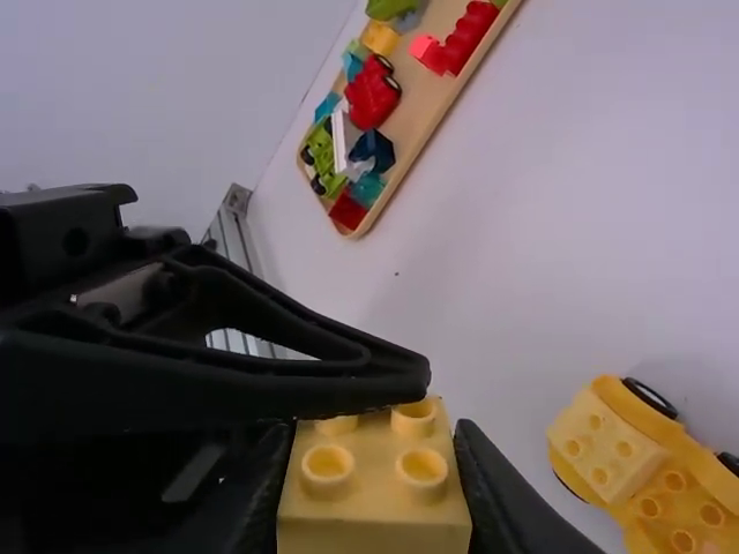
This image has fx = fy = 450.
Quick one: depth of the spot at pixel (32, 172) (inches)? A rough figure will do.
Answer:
27
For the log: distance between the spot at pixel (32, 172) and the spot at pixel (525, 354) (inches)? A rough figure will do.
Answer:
30
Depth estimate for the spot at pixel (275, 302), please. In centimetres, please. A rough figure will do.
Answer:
12
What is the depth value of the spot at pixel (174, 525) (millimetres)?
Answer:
93
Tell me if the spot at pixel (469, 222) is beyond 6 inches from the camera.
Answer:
yes
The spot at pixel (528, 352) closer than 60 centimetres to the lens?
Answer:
yes
